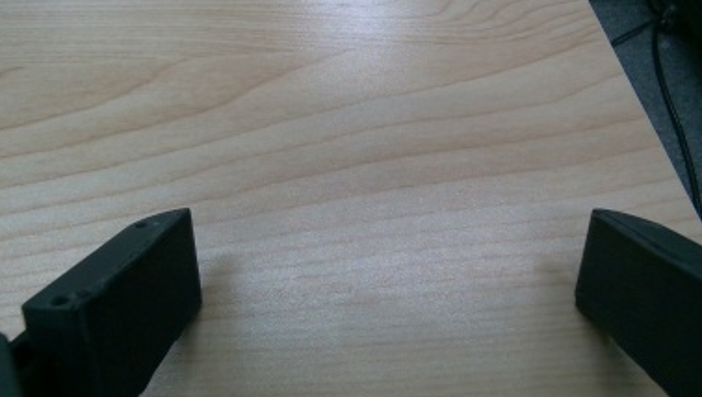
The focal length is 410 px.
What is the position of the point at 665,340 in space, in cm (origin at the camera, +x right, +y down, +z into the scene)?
(5.2, 2.3, 6.5)

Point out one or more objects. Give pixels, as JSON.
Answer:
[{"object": "dark cable", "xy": [675, 117]}]

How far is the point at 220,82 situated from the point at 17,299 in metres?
0.079

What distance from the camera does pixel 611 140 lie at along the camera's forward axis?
0.119 m

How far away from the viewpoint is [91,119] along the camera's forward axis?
0.122m

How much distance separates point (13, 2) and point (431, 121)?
0.156 meters

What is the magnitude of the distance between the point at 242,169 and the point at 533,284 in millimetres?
83

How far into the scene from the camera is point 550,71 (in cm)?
13.1

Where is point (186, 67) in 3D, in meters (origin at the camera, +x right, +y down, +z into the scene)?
(-0.054, -0.043, 0.132)

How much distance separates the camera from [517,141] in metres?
0.119

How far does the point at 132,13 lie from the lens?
0.144 metres

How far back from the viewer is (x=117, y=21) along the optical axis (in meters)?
0.142

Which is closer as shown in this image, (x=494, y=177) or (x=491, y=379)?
(x=491, y=379)

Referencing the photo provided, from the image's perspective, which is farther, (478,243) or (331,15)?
(331,15)

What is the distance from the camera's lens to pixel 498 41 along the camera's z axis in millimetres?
138

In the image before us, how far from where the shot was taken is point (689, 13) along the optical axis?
1.020m

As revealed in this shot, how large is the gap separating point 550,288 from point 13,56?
0.179 metres

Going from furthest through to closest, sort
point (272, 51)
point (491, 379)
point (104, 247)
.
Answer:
point (272, 51) > point (491, 379) > point (104, 247)
